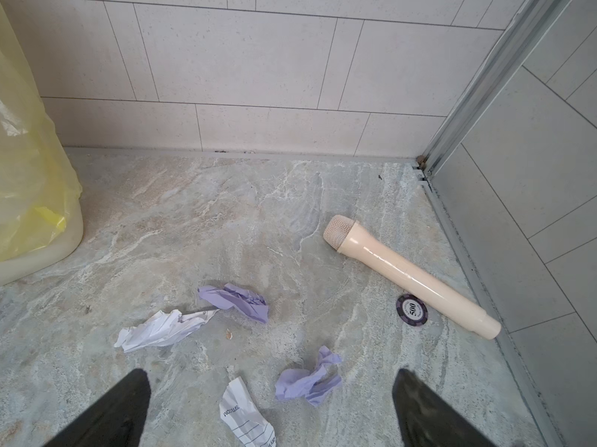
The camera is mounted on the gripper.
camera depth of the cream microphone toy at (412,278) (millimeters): 344
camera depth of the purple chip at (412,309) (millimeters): 347
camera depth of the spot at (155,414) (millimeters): 228
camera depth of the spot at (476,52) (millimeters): 434
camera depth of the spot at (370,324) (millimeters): 328
